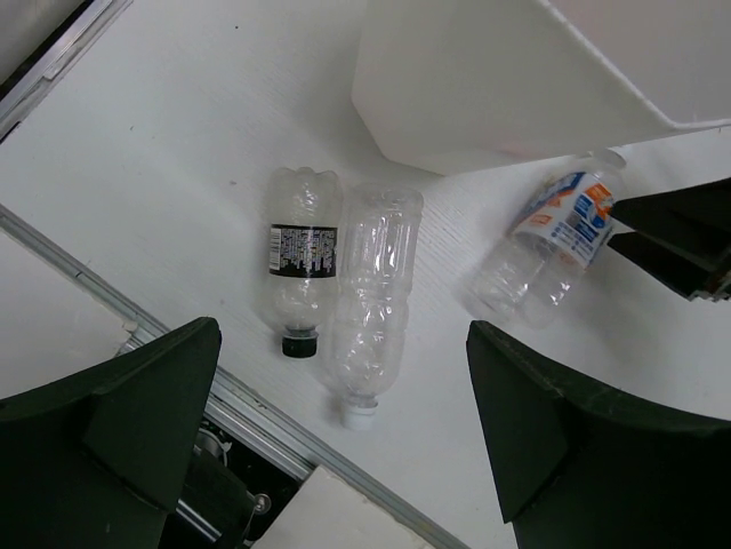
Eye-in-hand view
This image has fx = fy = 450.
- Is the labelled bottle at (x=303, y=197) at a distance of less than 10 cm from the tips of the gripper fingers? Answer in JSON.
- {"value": false}
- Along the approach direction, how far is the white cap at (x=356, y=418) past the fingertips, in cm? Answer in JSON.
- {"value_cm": 7.0}
